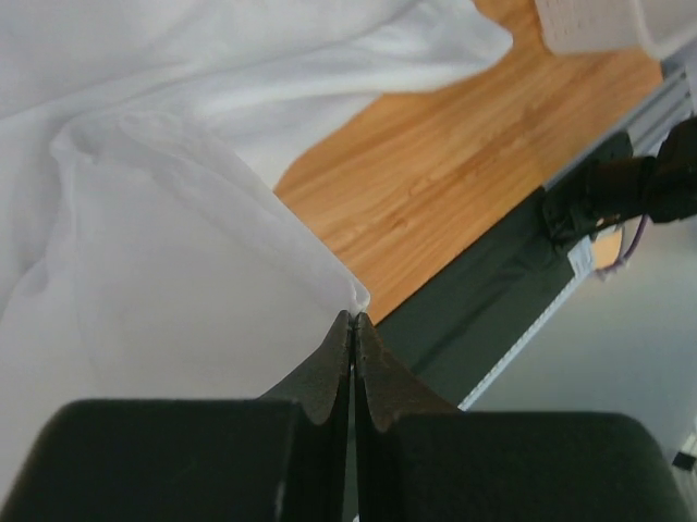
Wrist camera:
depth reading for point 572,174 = 46.7 centimeters.
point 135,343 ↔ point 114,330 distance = 1.4 centimeters.
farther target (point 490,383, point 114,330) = Point 490,383.
